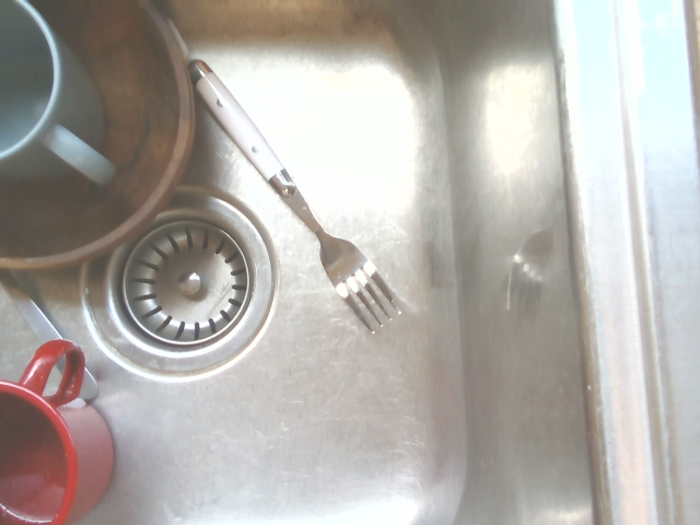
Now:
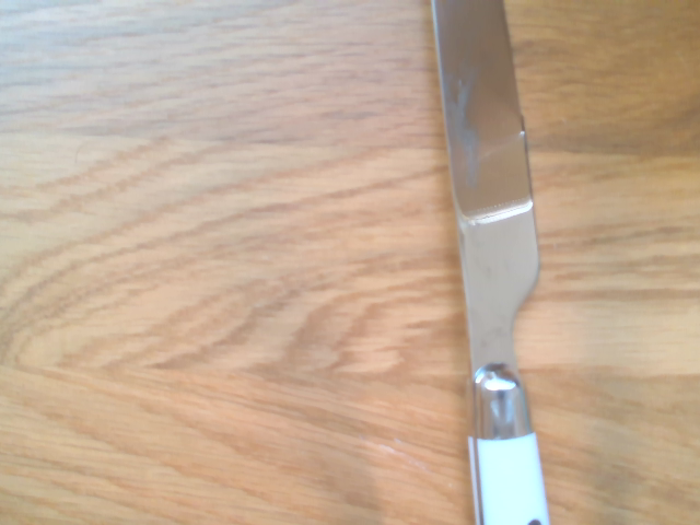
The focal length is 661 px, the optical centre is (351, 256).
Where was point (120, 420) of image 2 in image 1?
out of view
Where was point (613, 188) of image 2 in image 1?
out of view
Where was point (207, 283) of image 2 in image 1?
out of view
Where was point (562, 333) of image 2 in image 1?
out of view
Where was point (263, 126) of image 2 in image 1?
out of view
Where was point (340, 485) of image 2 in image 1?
out of view
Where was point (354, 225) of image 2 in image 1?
out of view
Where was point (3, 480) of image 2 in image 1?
out of view
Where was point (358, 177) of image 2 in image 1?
out of view
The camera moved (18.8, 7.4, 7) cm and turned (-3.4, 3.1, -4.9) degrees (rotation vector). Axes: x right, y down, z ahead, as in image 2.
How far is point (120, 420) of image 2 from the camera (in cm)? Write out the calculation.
Same point in image 1: out of view, so can't triangulate
Depth ≈ 15.5 cm
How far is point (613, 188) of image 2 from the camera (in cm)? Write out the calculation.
Same point in image 1: out of view, so can't triangulate
Depth ≈ 16.0 cm
